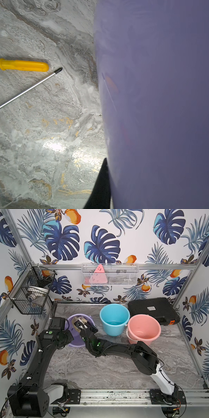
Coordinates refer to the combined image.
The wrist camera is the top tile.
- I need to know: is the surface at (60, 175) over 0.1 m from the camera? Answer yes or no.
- Yes
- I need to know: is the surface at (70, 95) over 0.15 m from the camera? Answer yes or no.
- Yes
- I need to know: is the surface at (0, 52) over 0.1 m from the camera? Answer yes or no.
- Yes
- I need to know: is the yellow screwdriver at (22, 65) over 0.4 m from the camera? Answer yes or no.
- No
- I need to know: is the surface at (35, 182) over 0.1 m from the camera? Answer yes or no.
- Yes
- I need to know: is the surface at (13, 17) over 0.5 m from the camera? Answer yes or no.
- No
